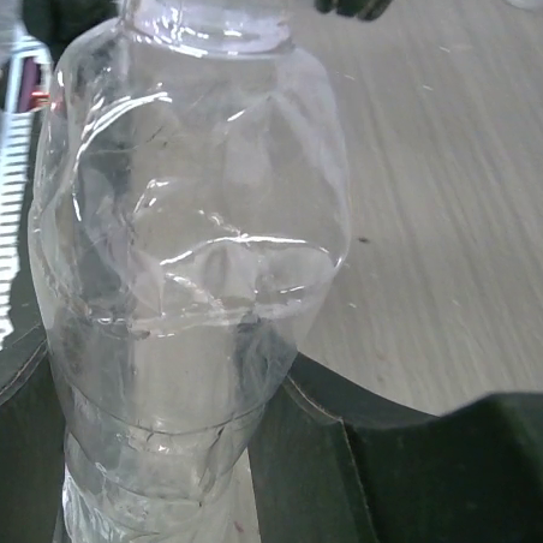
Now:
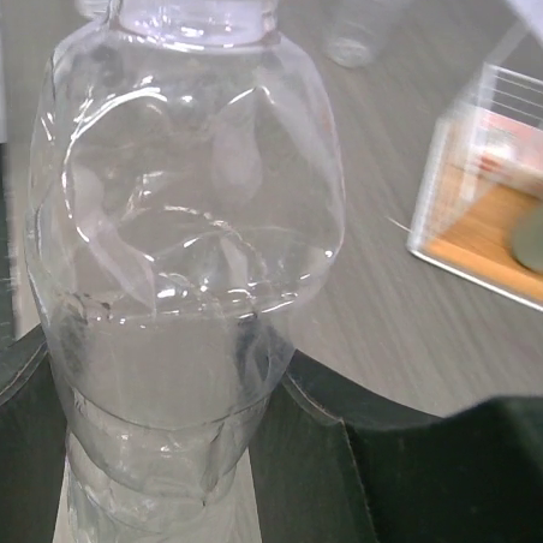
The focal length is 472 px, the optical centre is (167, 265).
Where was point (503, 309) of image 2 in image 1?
out of view
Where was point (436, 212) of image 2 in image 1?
out of view
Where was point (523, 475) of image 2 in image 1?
on the gripper
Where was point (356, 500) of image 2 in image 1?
on the gripper
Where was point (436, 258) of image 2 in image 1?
out of view
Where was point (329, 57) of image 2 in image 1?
out of view
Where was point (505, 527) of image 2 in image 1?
on the gripper
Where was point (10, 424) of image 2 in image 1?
on the gripper
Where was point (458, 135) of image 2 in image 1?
out of view
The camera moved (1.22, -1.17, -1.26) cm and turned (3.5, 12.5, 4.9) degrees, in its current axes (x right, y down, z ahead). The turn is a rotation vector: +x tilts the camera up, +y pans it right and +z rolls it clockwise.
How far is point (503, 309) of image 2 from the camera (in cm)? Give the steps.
Same point in image 1: out of view, so can't triangulate
Estimated depth ~ 42.9 cm
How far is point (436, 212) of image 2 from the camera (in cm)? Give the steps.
Same point in image 1: out of view, so can't triangulate
Estimated depth ~ 46.6 cm
